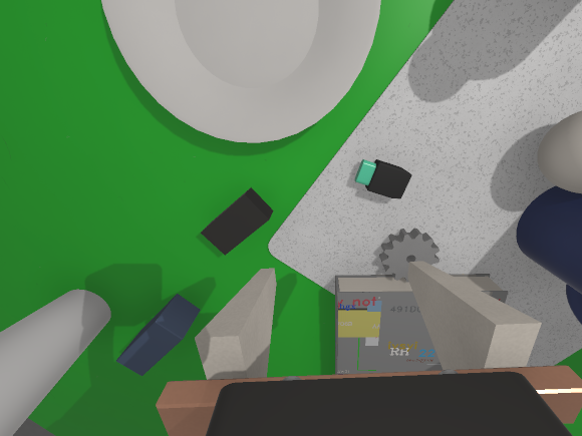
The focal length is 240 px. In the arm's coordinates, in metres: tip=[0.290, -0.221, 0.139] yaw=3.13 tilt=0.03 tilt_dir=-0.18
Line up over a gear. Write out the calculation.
Gear: pixel (406, 248)
Going straight down, the gripper lands at: (331, 199)
Error right in the picture ~ 0.059 m
Error up in the picture ~ -0.040 m
Picture right, in the arm's axes = (cos(yaw), sin(yaw)) = (cos(3.13), sin(3.13)) = (-1.000, 0.012)
Picture up, in the arm's axes = (-sin(yaw), cos(yaw)) = (-0.012, -1.000)
Move = error right * picture right + error up * picture up = 0.059 * (-1.000, 0.012) + (-0.040) * (-0.012, -1.000) = (-0.059, 0.041) m
Goal = tip + move = (0.290, -0.221) + (-0.059, 0.041) = (0.231, -0.180) m
Distance to move = sqrt((-0.059)**2 + 0.041**2) = 0.072 m
Lined up before moving (within 0.02 m)? 0.072 >= 0.02, so no
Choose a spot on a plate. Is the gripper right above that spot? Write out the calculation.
Plate: pixel (244, 39)
Going straight down, the gripper lands at: (331, 199)
Error right in the picture ~ -0.053 m
Error up in the picture ~ 0.112 m
Picture right, in the arm's axes = (cos(yaw), sin(yaw)) = (cos(3.13), sin(3.13)) = (-1.000, 0.012)
Picture up, in the arm's axes = (-sin(yaw), cos(yaw)) = (-0.012, -1.000)
Move = error right * picture right + error up * picture up = -0.053 * (-1.000, 0.012) + 0.112 * (-0.012, -1.000) = (0.052, -0.113) m
Goal = tip + move = (0.290, -0.221) + (0.052, -0.113) = (0.342, -0.334) m
Distance to move = sqrt(0.052**2 + (-0.113)**2) = 0.124 m
Lined up (within 0.02 m)? 0.124 >= 0.02, so no
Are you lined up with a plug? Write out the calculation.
Plug: pixel (383, 178)
Going straight down, the gripper lands at: (331, 199)
Error right in the picture ~ 0.037 m
Error up in the picture ~ 0.018 m
Picture right, in the arm's axes = (cos(yaw), sin(yaw)) = (cos(3.13), sin(3.13)) = (-1.000, 0.012)
Picture up, in the arm's axes = (-sin(yaw), cos(yaw)) = (-0.012, -1.000)
Move = error right * picture right + error up * picture up = 0.037 * (-1.000, 0.012) + 0.018 * (-0.012, -1.000) = (-0.037, -0.018) m
Goal = tip + move = (0.290, -0.221) + (-0.037, -0.018) = (0.253, -0.239) m
Distance to move = sqrt((-0.037)**2 + (-0.018)**2) = 0.041 m
Lined up (within 0.02 m)? 0.041 >= 0.02, so no
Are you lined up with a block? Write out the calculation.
Block: pixel (238, 222)
Going straight down, the gripper lands at: (331, 199)
Error right in the picture ~ -0.072 m
Error up in the picture ~ -0.010 m
Picture right, in the arm's axes = (cos(yaw), sin(yaw)) = (cos(3.13), sin(3.13)) = (-1.000, 0.012)
Picture up, in the arm's axes = (-sin(yaw), cos(yaw)) = (-0.012, -1.000)
Move = error right * picture right + error up * picture up = -0.072 * (-1.000, 0.012) + (-0.010) * (-0.012, -1.000) = (0.072, 0.009) m
Goal = tip + move = (0.290, -0.221) + (0.072, 0.009) = (0.362, -0.212) m
Distance to move = sqrt(0.072**2 + 0.009**2) = 0.073 m
Lined up (within 0.02 m)? 0.073 >= 0.02, so no
